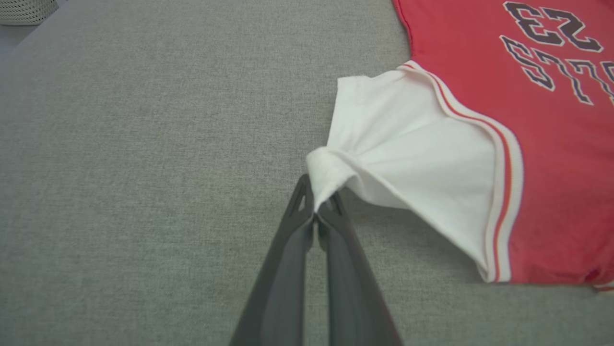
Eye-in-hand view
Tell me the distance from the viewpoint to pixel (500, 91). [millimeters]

169 mm.

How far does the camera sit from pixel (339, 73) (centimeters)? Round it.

It's about 18 cm away.

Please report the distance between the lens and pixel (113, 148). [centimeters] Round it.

Estimated at 15 cm.

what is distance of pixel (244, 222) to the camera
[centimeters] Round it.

13 cm.

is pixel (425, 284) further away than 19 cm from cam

No.

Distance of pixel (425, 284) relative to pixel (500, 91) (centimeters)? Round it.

Looks like 15 cm.

